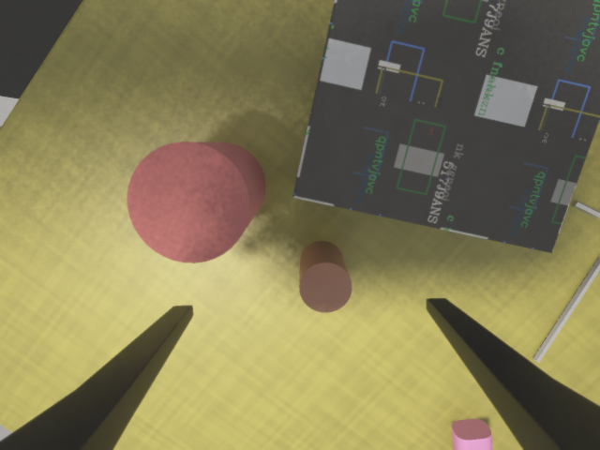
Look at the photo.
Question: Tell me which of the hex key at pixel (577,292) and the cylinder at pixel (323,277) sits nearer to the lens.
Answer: The cylinder is closer.

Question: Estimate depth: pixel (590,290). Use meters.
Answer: Close to 0.189 meters.

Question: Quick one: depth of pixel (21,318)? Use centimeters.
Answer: Somewhere near 19.4 centimeters.

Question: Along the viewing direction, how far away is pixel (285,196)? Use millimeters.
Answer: Maybe 181 millimeters.

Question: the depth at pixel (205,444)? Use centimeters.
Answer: It's 20.8 centimeters away.

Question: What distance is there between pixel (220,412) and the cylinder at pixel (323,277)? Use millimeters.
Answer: They're about 105 millimeters apart.

